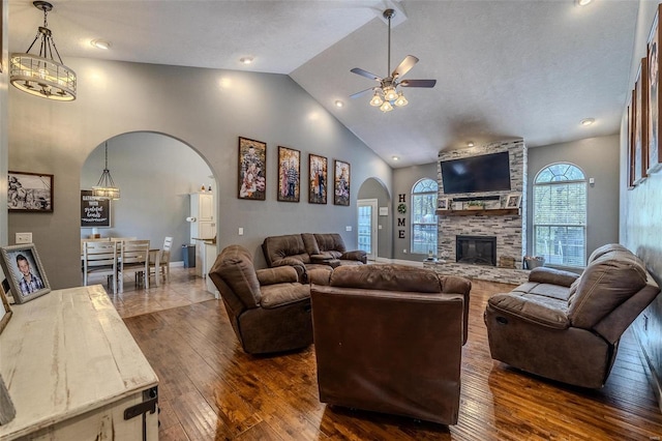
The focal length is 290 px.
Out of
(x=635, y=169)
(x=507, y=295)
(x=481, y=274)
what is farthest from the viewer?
(x=481, y=274)

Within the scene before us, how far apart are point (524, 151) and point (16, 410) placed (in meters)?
7.75

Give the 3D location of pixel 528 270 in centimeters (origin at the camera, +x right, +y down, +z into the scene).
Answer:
(412, 105, 612)

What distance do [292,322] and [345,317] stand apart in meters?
1.20

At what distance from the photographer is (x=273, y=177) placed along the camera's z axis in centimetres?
564

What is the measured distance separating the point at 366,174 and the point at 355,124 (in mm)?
1450

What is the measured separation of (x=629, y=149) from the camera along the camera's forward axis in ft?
12.6

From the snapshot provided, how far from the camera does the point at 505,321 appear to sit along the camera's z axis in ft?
8.24

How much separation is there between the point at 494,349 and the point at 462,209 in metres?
4.83

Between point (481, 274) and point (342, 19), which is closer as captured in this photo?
point (342, 19)

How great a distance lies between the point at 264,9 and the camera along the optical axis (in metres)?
3.27

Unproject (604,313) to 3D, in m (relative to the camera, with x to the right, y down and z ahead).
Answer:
(1.94, 0.66, 2.07)

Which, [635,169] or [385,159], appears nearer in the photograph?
[635,169]

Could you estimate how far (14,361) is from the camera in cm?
96

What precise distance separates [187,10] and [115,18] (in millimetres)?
717

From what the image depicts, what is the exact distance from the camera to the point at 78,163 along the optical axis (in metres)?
3.68

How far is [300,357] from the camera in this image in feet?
9.31

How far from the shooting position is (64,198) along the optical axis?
3607 mm

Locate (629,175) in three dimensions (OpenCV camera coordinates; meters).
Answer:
(3.90, -0.59, 3.82)

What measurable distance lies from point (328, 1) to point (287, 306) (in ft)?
11.3

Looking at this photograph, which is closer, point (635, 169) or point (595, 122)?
point (635, 169)

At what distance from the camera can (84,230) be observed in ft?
22.7

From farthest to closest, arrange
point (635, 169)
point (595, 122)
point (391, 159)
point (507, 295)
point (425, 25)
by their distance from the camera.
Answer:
point (391, 159)
point (595, 122)
point (425, 25)
point (635, 169)
point (507, 295)
